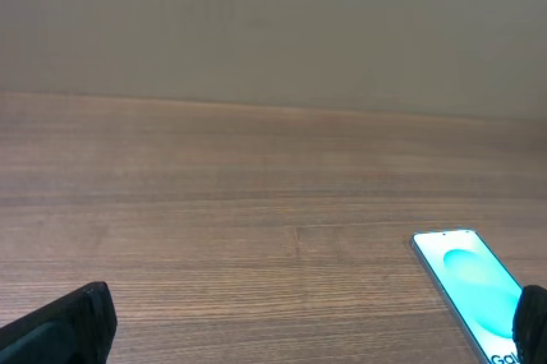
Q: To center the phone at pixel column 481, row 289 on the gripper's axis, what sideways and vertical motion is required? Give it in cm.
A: To line the gripper up with the phone at pixel column 481, row 289 in its own frame, it should move 13.1 cm to the right and 17.3 cm down.
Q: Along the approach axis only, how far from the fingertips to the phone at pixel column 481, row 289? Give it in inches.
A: That'd be 7.3 in.
